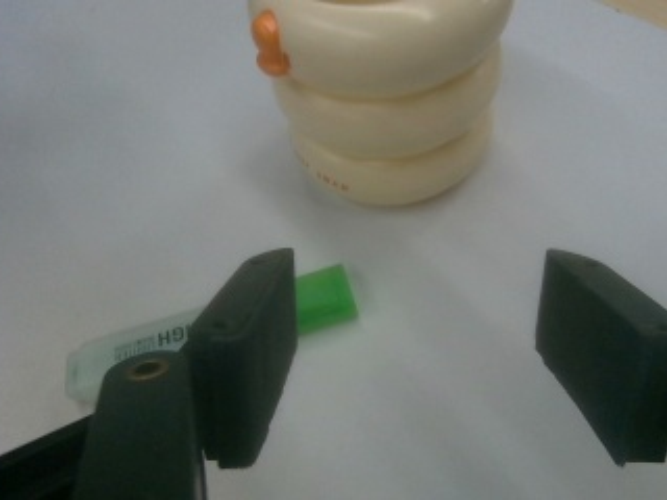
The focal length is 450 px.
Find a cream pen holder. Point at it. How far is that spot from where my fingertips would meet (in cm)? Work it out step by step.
Where the fingertips would meet: pixel (412, 276), depth ≈ 11.2 cm
Cream pen holder: pixel (382, 67), depth ≈ 15.4 cm
Forward = object depth - fingertip depth = 15.4 - 11.2 = 4.2 cm
Right of the fingertips ≈ -0.7 cm
Down from the fingertips ≈ -6.9 cm
Total distance = sqrt(forward^2 + right^2 + down^2) = sqrt(4.2^2 + (-0.7)^2 + (-6.9)^2) = 8.1 cm
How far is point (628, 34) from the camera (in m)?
0.284
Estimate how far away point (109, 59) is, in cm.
31.1
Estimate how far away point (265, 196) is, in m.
0.237
